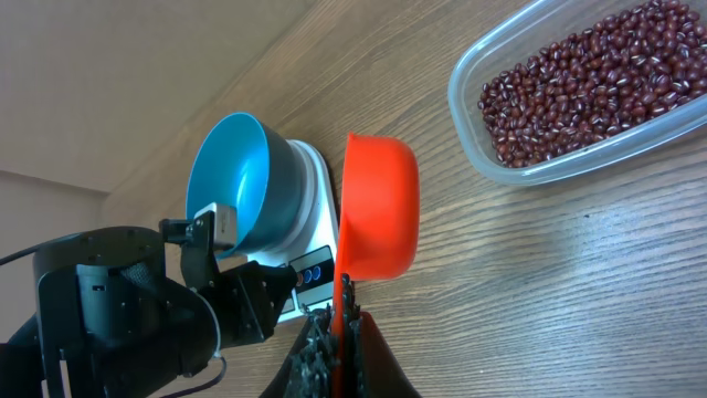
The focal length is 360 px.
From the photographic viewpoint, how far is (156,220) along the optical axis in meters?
0.740

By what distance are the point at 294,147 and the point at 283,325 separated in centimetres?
21.7

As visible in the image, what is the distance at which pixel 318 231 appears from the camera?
40.0 cm

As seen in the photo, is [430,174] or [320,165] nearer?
[430,174]

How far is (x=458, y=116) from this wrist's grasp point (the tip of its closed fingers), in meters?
0.207

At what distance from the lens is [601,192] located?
0.844 feet

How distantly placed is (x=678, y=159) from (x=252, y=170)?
0.414 meters

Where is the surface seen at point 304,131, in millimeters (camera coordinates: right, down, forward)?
(-63, -90, 488)

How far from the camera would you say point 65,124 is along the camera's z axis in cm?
69.8

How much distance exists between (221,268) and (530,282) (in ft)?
1.452

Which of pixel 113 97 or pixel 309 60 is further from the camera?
pixel 113 97

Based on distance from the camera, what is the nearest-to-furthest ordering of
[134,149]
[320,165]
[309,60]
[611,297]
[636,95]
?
[636,95]
[611,297]
[320,165]
[309,60]
[134,149]

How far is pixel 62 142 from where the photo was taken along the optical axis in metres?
0.745

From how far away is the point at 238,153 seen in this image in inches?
18.01

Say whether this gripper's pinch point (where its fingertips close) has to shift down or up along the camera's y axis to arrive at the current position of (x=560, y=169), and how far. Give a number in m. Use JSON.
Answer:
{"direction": "up", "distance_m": 0.052}

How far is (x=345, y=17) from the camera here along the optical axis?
0.480 meters

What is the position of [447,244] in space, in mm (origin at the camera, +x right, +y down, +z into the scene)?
(88, 43, 325)

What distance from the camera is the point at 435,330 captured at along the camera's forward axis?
12.45 inches

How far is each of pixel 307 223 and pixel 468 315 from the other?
198mm

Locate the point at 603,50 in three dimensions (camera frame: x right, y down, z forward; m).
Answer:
(0.170, -0.099, 0.239)

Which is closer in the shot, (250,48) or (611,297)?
(611,297)

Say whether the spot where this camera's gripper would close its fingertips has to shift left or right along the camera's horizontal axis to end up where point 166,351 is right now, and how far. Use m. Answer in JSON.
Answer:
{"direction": "left", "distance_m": 0.132}

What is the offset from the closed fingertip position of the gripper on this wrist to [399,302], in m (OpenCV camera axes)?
(0.047, 0.066, 0.250)

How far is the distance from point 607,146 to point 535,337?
0.149 metres

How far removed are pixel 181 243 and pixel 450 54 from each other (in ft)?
1.055

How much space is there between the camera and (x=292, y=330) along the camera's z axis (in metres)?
0.427

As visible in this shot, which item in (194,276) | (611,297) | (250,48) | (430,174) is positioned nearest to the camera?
(611,297)
